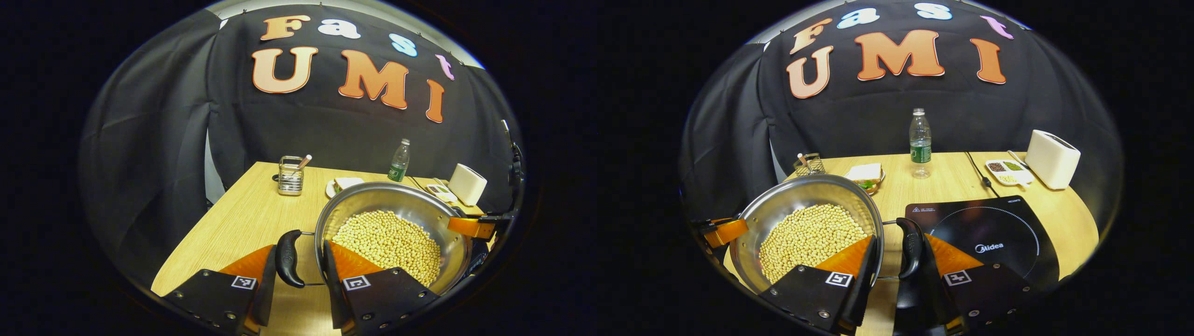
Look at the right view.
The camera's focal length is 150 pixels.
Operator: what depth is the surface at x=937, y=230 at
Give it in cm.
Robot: 21.7 centimetres.
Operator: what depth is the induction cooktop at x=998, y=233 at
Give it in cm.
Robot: 18.0 centimetres.
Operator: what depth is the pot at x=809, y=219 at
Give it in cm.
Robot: 22.7 centimetres.
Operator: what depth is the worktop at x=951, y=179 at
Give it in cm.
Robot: 42.1 centimetres.
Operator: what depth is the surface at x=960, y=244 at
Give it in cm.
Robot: 18.3 centimetres.
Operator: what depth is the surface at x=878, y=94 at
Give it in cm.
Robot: 53.0 centimetres.
